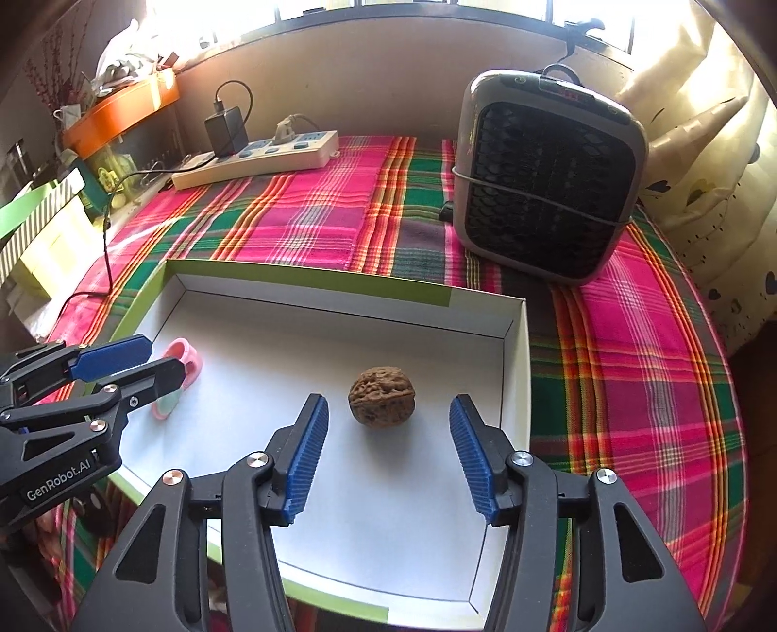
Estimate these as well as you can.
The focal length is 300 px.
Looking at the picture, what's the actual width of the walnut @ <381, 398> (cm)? It measures about 2.9 cm.
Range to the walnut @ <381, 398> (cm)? 12.4 cm, roughly.
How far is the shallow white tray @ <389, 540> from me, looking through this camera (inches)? The shallow white tray @ <389, 540> sits about 4.2 in away.
